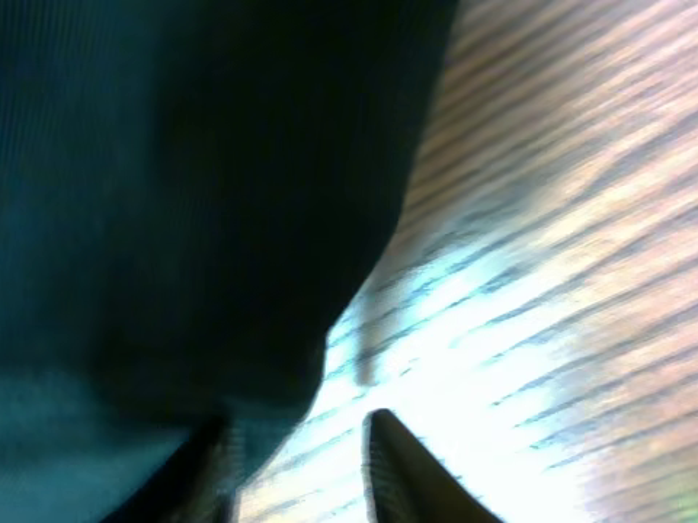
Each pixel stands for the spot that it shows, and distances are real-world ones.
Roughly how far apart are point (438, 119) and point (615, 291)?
0.053 meters

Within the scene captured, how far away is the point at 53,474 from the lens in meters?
0.105

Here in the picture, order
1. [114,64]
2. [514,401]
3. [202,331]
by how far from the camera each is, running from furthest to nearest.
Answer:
[514,401] → [202,331] → [114,64]

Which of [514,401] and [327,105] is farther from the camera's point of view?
[514,401]

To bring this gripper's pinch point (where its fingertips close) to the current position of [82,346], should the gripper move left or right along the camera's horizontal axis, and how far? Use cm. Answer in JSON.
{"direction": "left", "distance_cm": 4.4}

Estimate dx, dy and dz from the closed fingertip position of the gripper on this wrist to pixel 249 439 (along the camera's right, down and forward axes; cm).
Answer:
(-1.4, 0.8, 1.5)

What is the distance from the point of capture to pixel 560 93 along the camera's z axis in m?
0.082

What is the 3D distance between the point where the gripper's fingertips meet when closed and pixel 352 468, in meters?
0.034

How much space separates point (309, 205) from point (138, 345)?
4.5 cm

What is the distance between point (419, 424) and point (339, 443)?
20 mm

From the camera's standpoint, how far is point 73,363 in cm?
9.2

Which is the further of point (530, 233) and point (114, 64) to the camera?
point (530, 233)

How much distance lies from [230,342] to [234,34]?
0.188 feet

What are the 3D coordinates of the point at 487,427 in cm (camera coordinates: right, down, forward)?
(3.3, 4.0, 11.7)

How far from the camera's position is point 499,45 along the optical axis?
7.7 centimetres

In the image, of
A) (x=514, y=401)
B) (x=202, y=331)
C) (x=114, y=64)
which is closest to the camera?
(x=114, y=64)

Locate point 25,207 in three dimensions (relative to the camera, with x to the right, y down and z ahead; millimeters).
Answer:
(-58, -10, 78)

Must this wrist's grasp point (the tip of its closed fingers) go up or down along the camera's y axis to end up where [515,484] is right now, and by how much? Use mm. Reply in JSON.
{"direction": "down", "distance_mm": 24}

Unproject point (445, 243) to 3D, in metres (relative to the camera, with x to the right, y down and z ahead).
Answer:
(0.018, -0.003, 0.093)

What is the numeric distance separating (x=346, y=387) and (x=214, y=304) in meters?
0.037

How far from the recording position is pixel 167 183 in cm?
7.9

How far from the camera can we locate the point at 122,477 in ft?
0.354

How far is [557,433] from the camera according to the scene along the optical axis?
0.391 ft

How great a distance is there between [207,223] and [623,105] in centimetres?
7.4

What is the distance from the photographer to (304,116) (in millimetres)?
77

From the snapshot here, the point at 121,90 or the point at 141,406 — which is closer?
the point at 121,90

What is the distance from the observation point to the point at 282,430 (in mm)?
111
